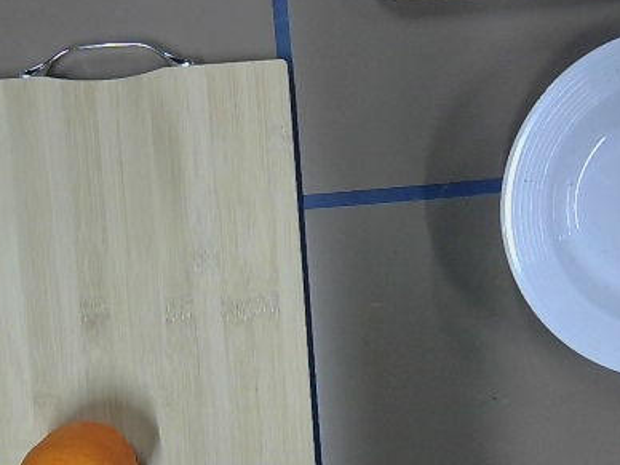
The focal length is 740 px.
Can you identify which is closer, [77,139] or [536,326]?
[77,139]

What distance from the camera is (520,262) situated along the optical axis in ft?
1.553

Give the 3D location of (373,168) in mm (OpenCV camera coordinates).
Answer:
(42, -43, 495)

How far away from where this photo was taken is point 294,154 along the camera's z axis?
49.3 cm

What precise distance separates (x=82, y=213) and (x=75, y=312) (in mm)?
66

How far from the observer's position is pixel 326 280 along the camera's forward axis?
50.2cm

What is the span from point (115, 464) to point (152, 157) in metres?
0.195

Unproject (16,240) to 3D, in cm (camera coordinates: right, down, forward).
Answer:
(-19.2, 0.5, 47.9)

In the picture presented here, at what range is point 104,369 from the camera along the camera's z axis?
48.9cm

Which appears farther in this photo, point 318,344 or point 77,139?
point 318,344

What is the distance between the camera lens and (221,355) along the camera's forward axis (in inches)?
19.30

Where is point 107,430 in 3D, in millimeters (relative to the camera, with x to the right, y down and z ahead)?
(-132, 129, 477)

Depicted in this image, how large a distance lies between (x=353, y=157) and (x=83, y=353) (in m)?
0.223

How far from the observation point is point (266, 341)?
0.491 m

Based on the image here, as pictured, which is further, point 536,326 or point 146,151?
point 536,326

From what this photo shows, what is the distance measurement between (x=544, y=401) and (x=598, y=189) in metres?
0.149

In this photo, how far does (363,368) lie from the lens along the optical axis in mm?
508

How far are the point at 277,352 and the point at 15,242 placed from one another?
187mm

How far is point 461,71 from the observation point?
19.31 inches

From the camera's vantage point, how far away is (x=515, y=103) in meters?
0.494

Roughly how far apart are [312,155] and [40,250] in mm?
189
